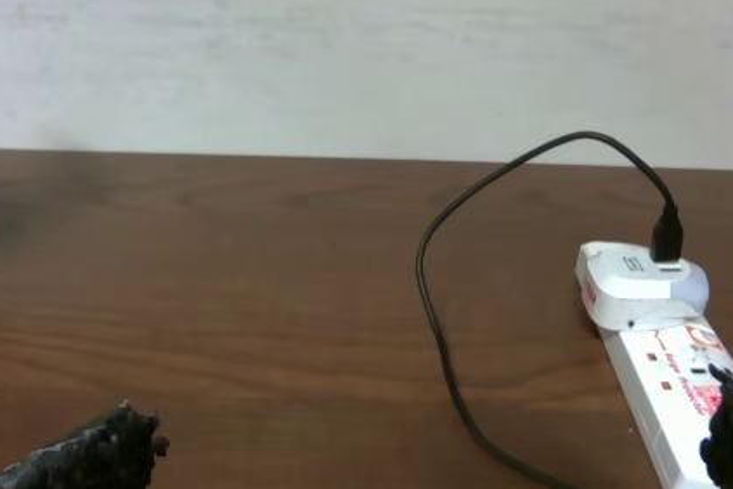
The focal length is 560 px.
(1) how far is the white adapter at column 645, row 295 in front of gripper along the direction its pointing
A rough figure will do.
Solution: 9 inches
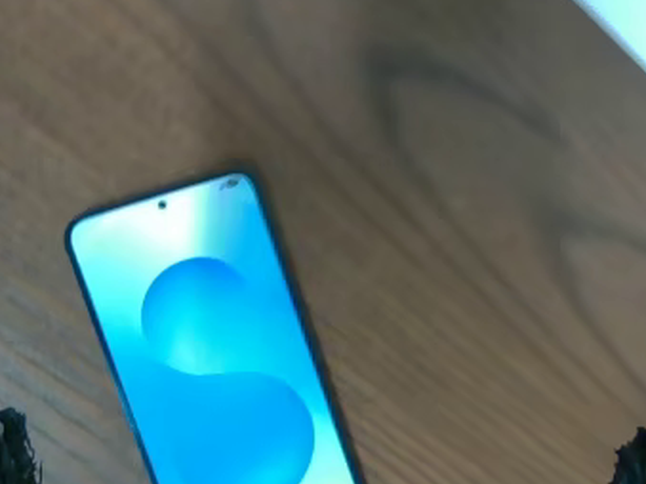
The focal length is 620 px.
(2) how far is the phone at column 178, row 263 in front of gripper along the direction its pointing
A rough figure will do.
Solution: 5 inches
